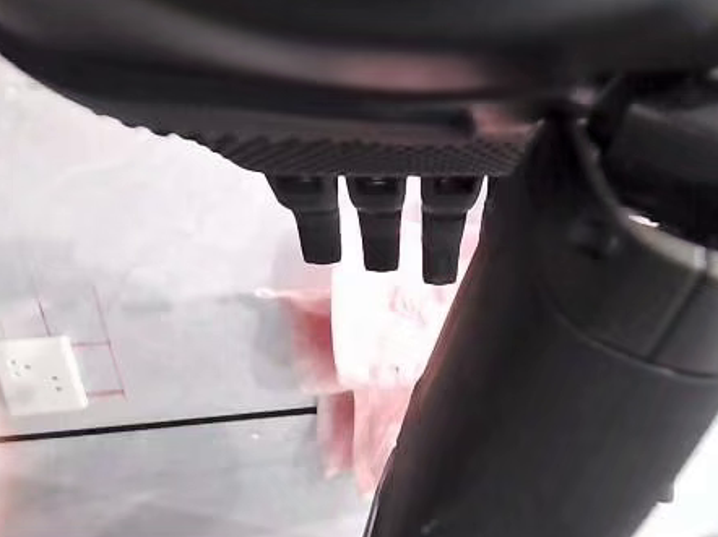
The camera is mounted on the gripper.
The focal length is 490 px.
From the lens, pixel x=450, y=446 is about 8 centimetres away.
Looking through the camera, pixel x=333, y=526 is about 60 centimetres away.
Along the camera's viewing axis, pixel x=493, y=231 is 7 centimetres out.
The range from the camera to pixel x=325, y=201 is 18 centimetres.
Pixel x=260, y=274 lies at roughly 55 centimetres from the camera.
